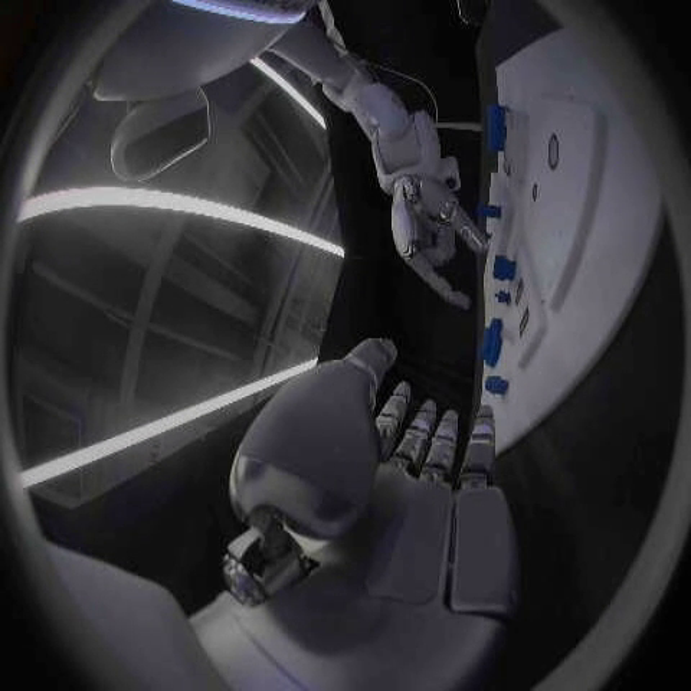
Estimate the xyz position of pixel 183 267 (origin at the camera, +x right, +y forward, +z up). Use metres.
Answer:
(-1.633, 1.496, 0.630)

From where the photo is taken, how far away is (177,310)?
1.538 metres

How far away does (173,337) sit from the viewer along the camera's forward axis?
5.055 feet

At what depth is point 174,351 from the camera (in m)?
1.590

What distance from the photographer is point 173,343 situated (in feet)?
5.124

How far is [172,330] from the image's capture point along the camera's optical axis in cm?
152.0

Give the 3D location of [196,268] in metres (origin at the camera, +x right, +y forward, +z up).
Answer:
(-1.548, 1.607, 0.637)

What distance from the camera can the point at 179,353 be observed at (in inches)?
64.17

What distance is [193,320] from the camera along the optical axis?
1.695m

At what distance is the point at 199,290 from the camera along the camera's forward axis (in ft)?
5.515

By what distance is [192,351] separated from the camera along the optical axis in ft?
5.726
